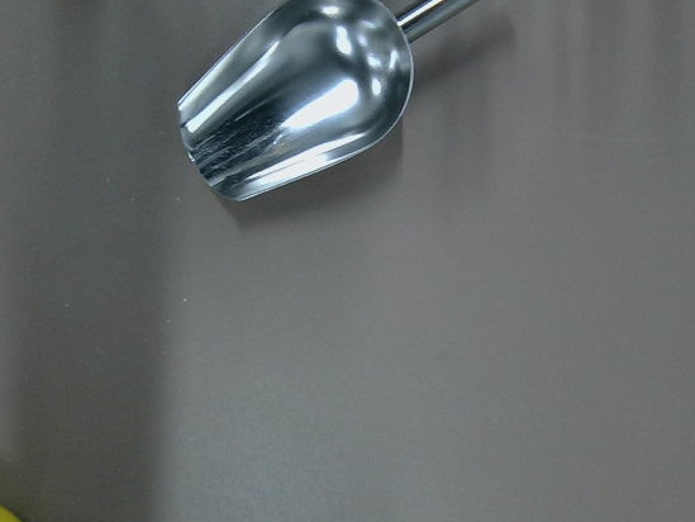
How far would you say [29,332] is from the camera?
1.202 feet

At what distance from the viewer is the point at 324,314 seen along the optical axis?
38.3 centimetres

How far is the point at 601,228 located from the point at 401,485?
0.728 feet

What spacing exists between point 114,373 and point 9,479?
8.9 centimetres

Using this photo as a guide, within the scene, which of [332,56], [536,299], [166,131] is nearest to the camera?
[332,56]

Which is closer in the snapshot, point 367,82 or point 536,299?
point 367,82

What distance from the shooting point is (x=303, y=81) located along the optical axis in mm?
351

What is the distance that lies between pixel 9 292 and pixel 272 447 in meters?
0.189

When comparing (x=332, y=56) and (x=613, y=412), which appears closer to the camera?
(x=332, y=56)

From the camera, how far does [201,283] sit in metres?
0.376

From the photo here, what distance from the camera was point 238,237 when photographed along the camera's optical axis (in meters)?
0.378

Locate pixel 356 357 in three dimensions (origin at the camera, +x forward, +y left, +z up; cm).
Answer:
(38.6, -0.6, -6.4)

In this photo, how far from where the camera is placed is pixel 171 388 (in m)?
0.375

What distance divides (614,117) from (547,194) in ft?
0.240

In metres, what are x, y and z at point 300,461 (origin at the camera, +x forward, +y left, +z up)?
(0.384, 0.030, -0.130)

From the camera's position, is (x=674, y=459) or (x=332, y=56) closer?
(x=332, y=56)

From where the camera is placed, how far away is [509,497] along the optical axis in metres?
0.398

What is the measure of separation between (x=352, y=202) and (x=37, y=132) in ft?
0.652

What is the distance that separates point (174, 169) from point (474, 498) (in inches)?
11.56

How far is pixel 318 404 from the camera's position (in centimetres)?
38.4

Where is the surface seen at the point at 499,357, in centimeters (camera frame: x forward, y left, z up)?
(39.5, -10.3, -6.6)

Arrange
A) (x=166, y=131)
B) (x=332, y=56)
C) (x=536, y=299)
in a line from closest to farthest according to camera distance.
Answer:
1. (x=332, y=56)
2. (x=166, y=131)
3. (x=536, y=299)

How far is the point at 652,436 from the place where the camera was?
1.334 feet
